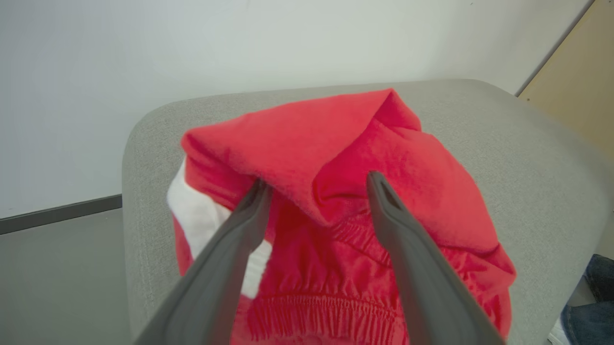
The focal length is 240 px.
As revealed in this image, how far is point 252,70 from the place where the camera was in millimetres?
485

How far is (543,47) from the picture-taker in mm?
803

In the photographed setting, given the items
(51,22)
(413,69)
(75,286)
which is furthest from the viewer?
(413,69)

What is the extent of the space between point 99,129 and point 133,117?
0.070 meters

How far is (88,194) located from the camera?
0.561 metres

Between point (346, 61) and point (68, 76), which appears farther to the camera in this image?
point (346, 61)

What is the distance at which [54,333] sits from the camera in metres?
0.373

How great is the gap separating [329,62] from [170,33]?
320 millimetres

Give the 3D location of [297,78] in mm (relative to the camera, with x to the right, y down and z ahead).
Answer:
(-22, -209, 536)

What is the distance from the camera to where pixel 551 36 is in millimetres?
768

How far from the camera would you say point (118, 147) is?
501mm

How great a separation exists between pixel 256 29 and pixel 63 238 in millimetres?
601

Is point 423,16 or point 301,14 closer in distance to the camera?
point 301,14

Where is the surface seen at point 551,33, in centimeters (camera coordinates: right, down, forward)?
(84.4, -47.1, 75.9)

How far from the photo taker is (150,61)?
0.399 metres

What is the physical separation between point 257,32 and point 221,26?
0.210 feet

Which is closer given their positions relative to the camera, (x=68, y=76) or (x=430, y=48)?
(x=68, y=76)

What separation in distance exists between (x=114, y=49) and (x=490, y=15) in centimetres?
85.7

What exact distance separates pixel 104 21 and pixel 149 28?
0.059 meters

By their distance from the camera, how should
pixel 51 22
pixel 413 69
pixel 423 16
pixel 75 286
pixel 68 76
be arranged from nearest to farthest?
pixel 51 22, pixel 68 76, pixel 75 286, pixel 423 16, pixel 413 69

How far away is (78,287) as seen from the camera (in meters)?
0.437

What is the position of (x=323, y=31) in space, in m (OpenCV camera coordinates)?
(0.034, -0.282, 0.475)

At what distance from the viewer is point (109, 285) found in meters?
0.452
